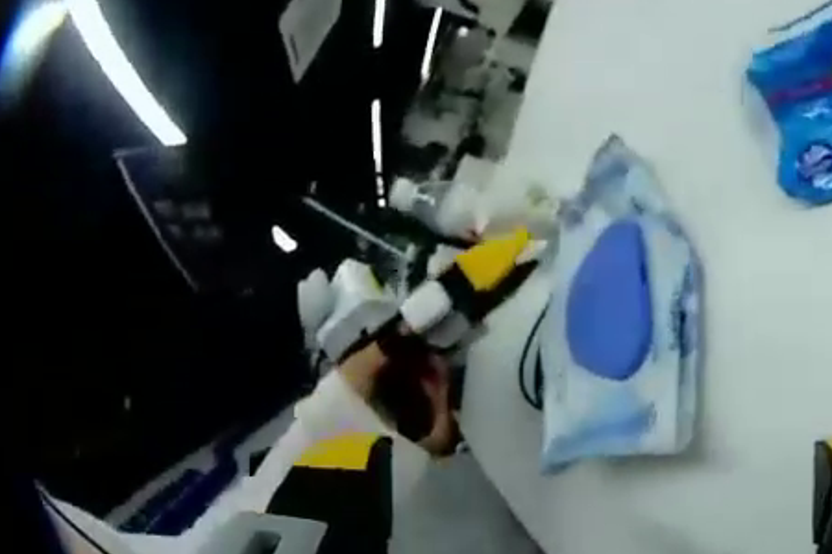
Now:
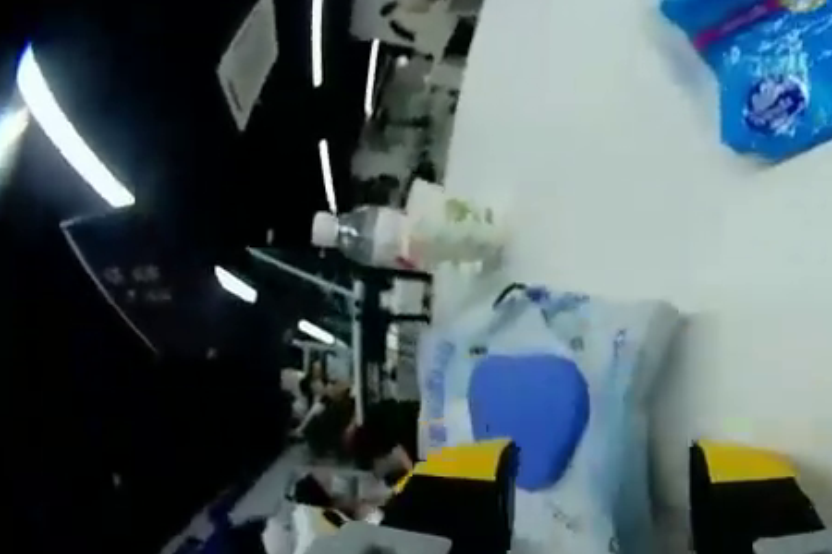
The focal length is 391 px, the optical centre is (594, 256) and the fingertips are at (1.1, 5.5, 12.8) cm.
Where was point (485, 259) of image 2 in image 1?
[549, 241]
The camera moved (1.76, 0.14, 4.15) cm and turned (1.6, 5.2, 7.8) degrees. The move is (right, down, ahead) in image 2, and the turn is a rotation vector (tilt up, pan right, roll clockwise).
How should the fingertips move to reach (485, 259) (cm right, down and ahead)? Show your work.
Same point in image 1: (549, 241)
Lens distortion: too large to triangulate
Depth by eye ≈ 32.8 cm
Right of the camera ≈ -9.4 cm
Down from the camera ≈ 0.3 cm
From the fingertips = (right, down, depth) − fingertips = (-9.4, 0.3, 32.8) − (1.1, 5.5, 12.8) = (-10.5, -5.2, 20.0) cm
Would closing now pinch that exact spot? no
